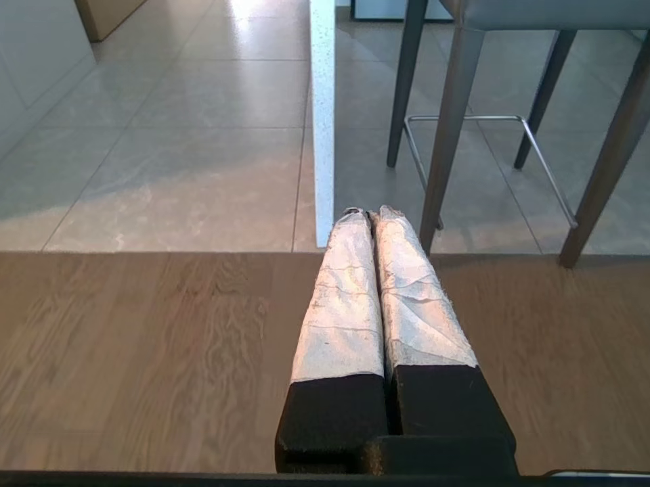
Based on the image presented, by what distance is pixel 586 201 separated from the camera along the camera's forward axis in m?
0.95

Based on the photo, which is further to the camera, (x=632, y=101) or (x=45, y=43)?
(x=45, y=43)

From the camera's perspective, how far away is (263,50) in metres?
2.11

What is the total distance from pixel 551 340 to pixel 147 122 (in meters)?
1.47

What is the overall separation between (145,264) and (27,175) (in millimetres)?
605

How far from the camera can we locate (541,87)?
1196 mm

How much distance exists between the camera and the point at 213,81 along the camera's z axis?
6.074 feet

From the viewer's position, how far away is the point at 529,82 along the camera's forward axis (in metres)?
1.86

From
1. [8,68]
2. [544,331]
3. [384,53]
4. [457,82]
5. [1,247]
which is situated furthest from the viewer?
[384,53]

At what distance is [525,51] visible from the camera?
6.943 ft

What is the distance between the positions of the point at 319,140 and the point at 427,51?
1.49m

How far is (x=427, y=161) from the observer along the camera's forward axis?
1.41 meters

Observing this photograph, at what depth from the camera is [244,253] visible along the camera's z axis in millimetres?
1102

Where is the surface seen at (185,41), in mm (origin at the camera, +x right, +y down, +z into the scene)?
(-693, -1010, 2210)

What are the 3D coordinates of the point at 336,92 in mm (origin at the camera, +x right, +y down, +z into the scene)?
(47, -609, 1779)

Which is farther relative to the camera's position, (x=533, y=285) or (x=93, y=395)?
(x=533, y=285)

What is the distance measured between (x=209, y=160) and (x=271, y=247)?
0.46 metres

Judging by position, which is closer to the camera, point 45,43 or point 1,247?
point 1,247

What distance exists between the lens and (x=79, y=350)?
90.0 centimetres

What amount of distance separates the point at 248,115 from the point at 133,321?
0.95 meters

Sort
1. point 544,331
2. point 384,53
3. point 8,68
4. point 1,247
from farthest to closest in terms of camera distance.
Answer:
1. point 384,53
2. point 8,68
3. point 1,247
4. point 544,331

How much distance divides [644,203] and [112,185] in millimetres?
1561

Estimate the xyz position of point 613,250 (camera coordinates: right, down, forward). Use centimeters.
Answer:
(74.5, 1.8, 111.6)
